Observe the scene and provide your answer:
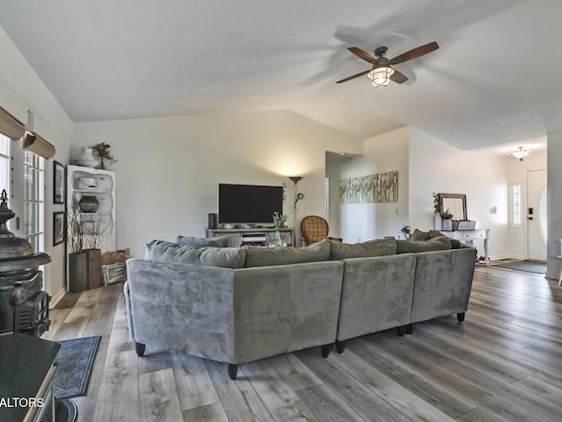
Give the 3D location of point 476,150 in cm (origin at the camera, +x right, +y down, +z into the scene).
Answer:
(397, -123, 643)

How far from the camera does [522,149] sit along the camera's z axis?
6.12 m

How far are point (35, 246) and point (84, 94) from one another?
1.80 meters

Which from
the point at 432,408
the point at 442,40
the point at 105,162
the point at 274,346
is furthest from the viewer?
the point at 105,162

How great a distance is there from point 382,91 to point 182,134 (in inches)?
134

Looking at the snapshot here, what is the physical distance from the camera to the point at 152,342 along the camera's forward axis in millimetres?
2259

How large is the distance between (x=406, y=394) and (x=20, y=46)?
12.4 ft

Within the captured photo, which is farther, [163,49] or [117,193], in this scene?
[117,193]

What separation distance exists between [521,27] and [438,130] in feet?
9.13

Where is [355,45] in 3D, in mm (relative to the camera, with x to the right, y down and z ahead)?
(811, -1819, 3431)

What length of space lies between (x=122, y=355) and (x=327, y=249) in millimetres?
1799

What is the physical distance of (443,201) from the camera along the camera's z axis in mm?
6279

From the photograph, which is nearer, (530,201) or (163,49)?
(163,49)

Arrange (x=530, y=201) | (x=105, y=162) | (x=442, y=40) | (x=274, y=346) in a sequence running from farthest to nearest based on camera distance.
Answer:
(x=530, y=201), (x=105, y=162), (x=442, y=40), (x=274, y=346)

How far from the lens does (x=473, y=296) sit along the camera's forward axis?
4.08 m

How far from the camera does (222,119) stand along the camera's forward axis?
5.70 metres

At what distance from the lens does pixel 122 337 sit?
268cm

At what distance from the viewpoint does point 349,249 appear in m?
2.56

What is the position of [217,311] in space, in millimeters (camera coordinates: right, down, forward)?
(-427, 675, 2053)

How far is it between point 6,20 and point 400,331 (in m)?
3.88

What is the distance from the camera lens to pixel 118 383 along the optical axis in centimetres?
197

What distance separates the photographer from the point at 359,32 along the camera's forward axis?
3.13 meters

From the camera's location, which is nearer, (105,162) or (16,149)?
(16,149)
